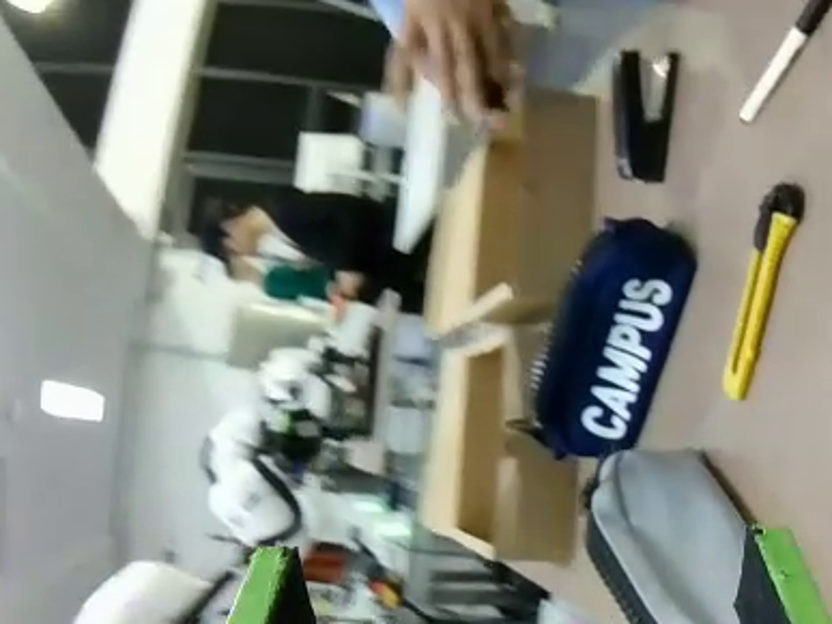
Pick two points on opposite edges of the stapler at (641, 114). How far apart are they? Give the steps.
True span ≈ 5.1 cm
Endpoints: (614, 111), (672, 118)
Span in the image = √((672 − 614)² + (118 − 111)²) = 58 px
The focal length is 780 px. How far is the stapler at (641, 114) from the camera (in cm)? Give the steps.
Depth = focal length × true span ÷ span in the image = 780 × 5.1 ÷ 58 = 68.6 cm
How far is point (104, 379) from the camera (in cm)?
524.9
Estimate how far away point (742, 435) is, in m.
0.51
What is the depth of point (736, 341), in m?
0.51
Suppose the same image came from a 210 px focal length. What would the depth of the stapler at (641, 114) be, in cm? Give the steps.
Depth = focal length × true span ÷ span in the image = 210 × 5.1 ÷ 58 = 18.5 cm
